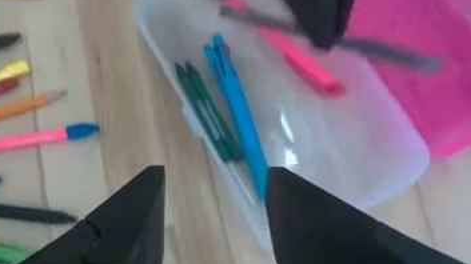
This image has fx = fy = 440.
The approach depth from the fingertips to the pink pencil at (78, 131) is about 8.0 in.
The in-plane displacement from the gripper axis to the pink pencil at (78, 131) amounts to 3.3 in left and 2.9 in down.
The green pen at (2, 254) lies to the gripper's left.
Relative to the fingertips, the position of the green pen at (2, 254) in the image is lower.
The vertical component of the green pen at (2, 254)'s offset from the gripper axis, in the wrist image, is 5.7 in down.
